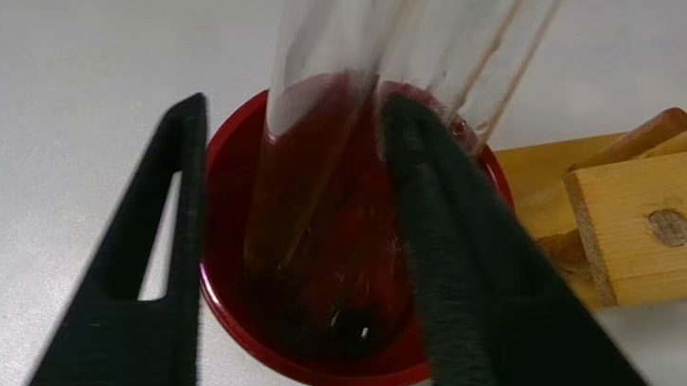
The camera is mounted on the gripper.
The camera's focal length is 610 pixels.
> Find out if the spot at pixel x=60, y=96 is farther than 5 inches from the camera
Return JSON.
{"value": true}
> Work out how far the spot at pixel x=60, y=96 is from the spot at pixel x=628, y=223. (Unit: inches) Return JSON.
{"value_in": 8.7}
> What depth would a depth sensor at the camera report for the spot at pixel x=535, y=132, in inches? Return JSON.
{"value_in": 10.5}
